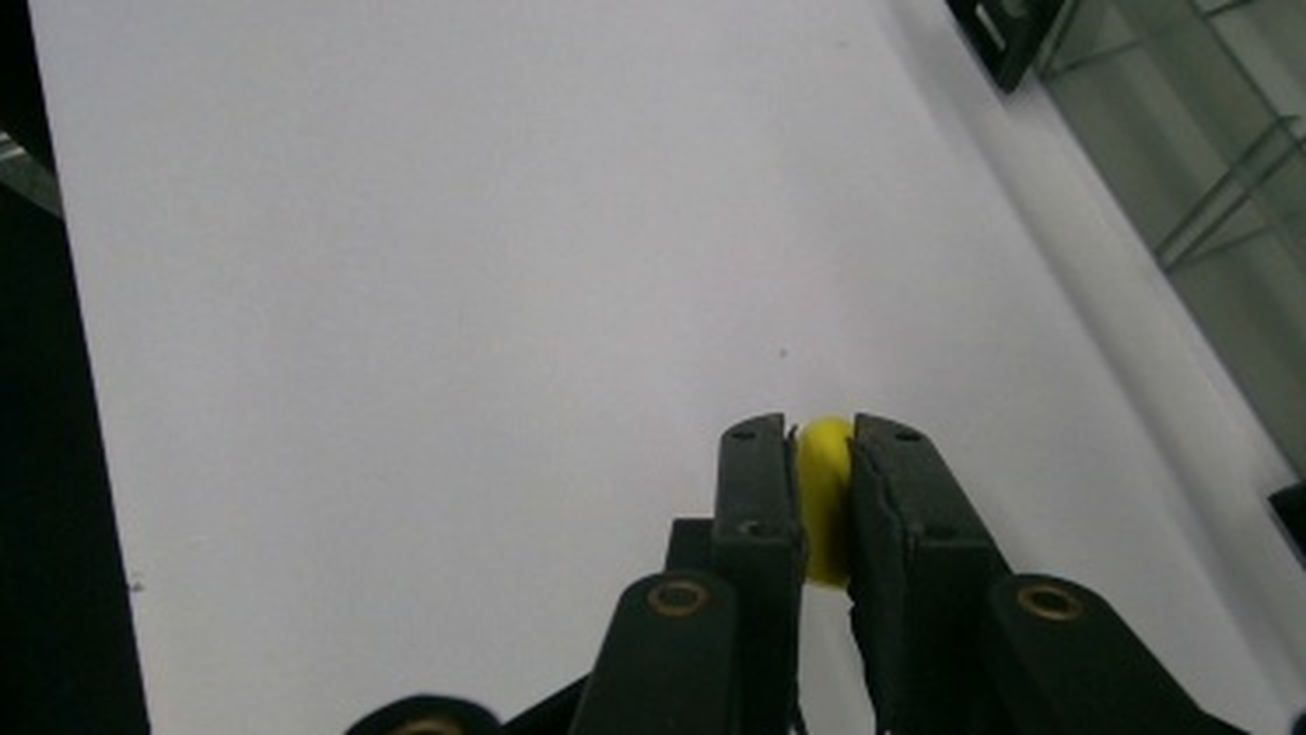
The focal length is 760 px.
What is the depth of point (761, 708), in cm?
7.2
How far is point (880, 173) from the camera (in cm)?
15.7
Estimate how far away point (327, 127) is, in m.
0.17
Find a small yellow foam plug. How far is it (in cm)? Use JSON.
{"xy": [821, 449], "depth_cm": 9.1}
